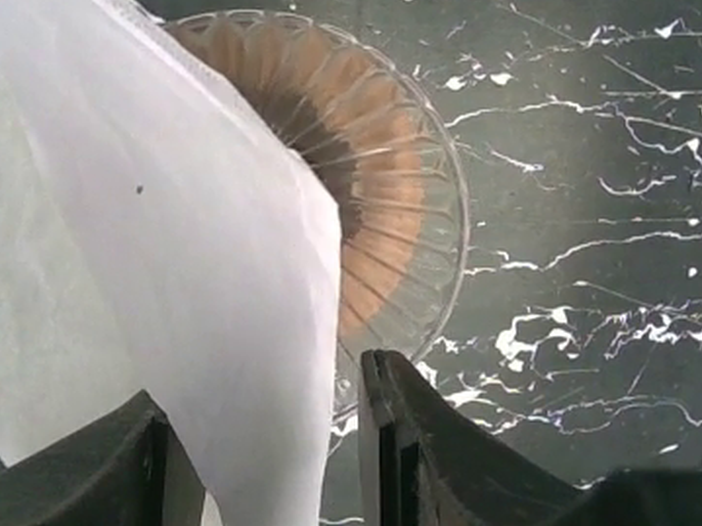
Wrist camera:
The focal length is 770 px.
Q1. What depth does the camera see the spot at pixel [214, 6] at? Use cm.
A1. 33.7cm

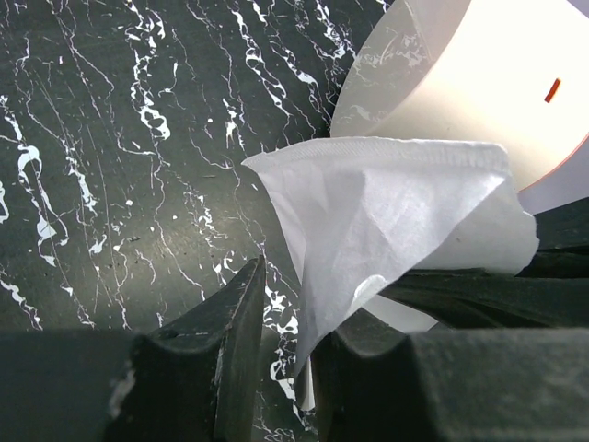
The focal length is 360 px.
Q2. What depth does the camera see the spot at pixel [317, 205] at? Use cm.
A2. 11.0cm

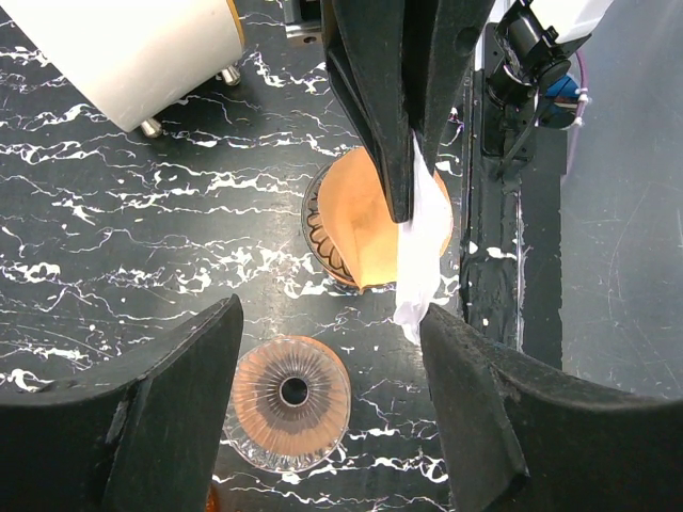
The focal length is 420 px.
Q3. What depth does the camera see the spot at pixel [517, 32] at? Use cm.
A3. 44.7cm

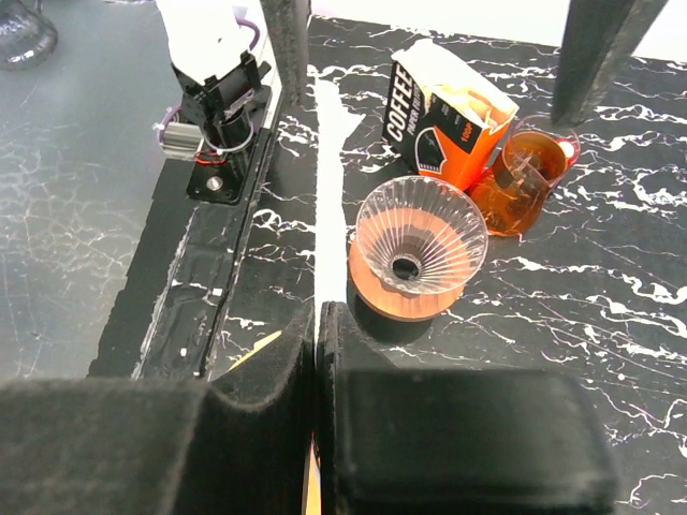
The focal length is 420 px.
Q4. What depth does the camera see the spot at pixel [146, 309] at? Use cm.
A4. 48.0cm

